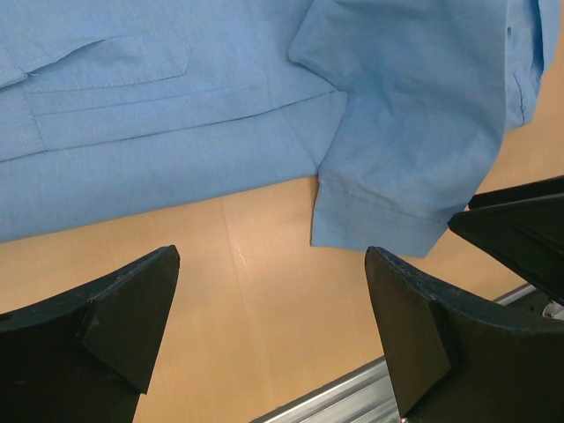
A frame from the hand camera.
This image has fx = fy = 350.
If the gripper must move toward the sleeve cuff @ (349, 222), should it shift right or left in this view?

right

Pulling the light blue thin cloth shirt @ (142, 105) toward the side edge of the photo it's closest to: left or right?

left

